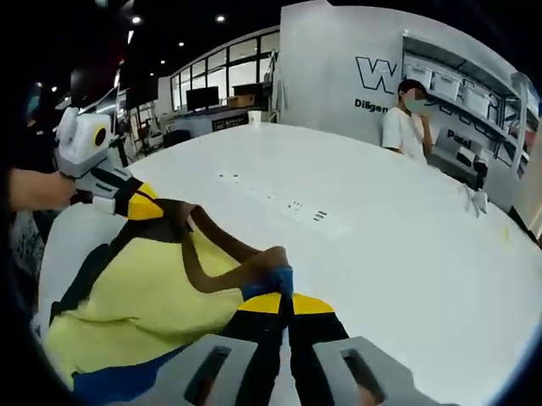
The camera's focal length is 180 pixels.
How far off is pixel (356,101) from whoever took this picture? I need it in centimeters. approximately 190.1 cm
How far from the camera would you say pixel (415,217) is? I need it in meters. approximately 0.271 m
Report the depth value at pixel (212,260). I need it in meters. approximately 0.185 m
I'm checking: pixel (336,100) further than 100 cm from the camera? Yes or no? yes
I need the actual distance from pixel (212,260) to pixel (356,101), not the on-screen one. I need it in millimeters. approximately 2527 mm
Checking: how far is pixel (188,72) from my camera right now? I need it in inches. approximately 145.6 in
